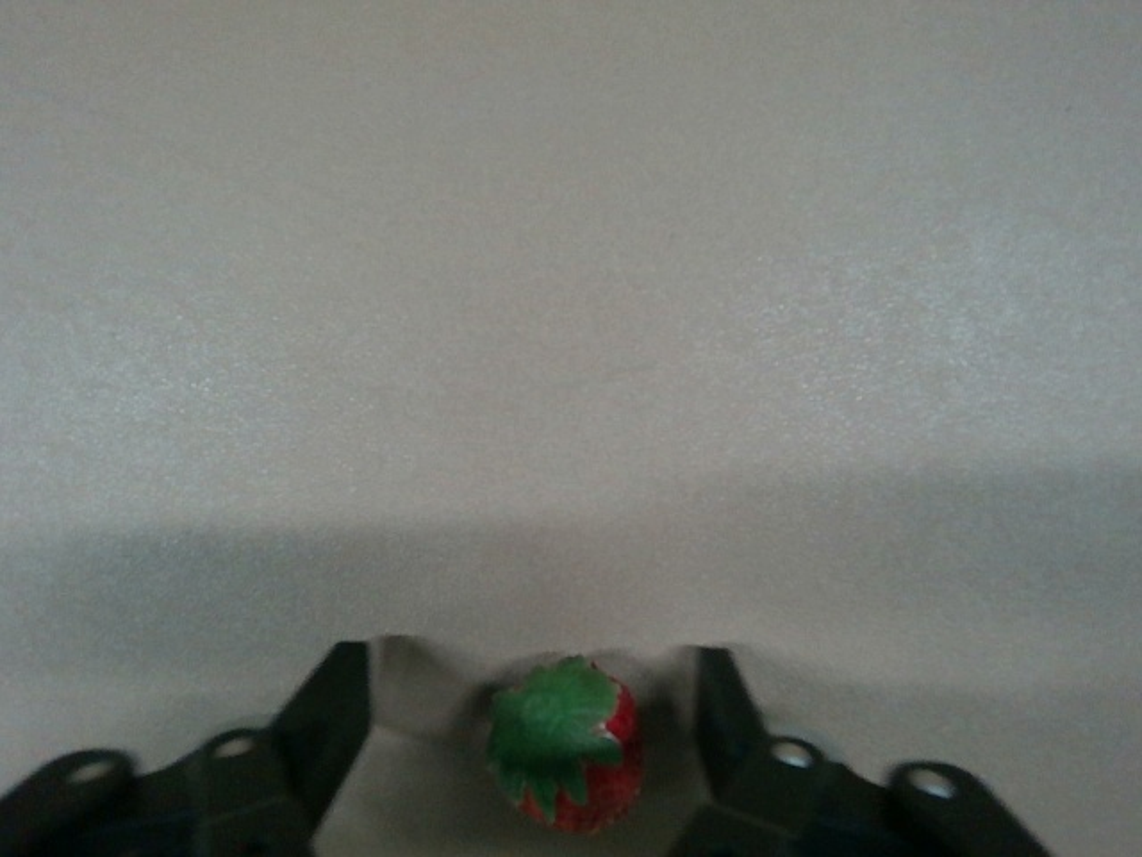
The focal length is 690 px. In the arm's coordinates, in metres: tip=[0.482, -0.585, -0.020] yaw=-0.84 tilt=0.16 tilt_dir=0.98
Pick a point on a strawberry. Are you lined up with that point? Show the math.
Strawberry: at (564, 748)
Spot straight below the gripper: (533, 697)
Gap right in the picture: about 0.010 m
Gap up in the picture: about 0.003 m
Picture right, in the arm's axes = (cos(yaw), sin(yaw)) = (cos(-0.84), sin(-0.84)) = (0.667, -0.745)
Picture up, in the arm's axes = (-sin(yaw), cos(yaw)) = (0.745, 0.667)
Move = gap right * picture right + gap up * picture up = 0.010 * (0.667, -0.745) + 0.003 * (0.745, 0.667) = (0.009, -0.005) m
New position = tip + move = (0.482, -0.585) + (0.009, -0.005) = (0.491, -0.590) m
Length of the move = sqrt(0.009^2 + (-0.005)^2) = 0.010 m
Lined up (within 0.02 m)? 0.010 < 0.02, so yes
